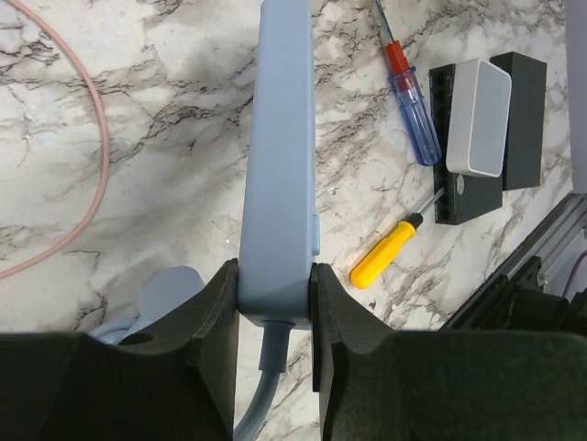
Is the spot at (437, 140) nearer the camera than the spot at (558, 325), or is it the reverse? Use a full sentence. Weighing the spot at (437, 140) against the spot at (558, 325) for camera distance, the nearer is the spot at (437, 140).
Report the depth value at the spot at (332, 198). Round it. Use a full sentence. The depth of the spot at (332, 198) is 0.30 m.
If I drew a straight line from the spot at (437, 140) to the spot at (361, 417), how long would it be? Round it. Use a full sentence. The spot at (361, 417) lies at a distance from the spot at (437, 140) of about 0.33 m.
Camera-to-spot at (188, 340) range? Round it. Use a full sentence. In camera coordinates, the spot at (188, 340) has a depth of 0.08 m.
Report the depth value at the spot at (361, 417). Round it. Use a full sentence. The spot at (361, 417) sits 0.06 m from the camera.
